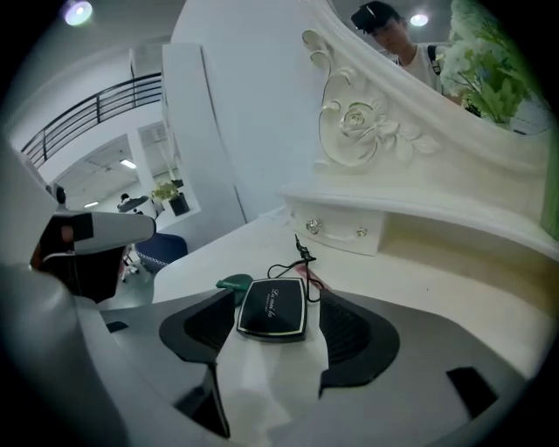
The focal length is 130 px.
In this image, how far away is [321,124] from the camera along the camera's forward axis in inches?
8.73

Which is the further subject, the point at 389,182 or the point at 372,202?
the point at 389,182

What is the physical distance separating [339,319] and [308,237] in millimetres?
173

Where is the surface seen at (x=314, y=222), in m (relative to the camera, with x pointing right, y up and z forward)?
(0.052, 0.004, 0.188)

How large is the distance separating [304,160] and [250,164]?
311mm

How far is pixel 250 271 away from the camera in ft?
0.633

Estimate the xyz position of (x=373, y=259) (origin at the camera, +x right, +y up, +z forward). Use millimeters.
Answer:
(132, -48, 157)

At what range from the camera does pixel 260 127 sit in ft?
1.368

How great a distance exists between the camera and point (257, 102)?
36.6 centimetres

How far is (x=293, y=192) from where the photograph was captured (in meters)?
0.201

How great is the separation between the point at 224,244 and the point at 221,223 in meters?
0.564

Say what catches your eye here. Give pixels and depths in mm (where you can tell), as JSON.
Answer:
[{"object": "round green case", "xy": [231, 282], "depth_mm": 161}, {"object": "thin black cord", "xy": [293, 261]}, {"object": "white dressing table", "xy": [420, 261]}, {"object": "black compact", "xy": [272, 308], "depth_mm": 115}]

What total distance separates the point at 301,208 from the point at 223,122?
720mm

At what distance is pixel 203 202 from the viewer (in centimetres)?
69.9

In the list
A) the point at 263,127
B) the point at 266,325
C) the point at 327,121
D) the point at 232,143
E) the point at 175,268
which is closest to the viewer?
the point at 266,325

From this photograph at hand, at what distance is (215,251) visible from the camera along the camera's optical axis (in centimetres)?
26.8

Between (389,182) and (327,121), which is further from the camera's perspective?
(327,121)

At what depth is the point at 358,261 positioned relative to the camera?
162 millimetres
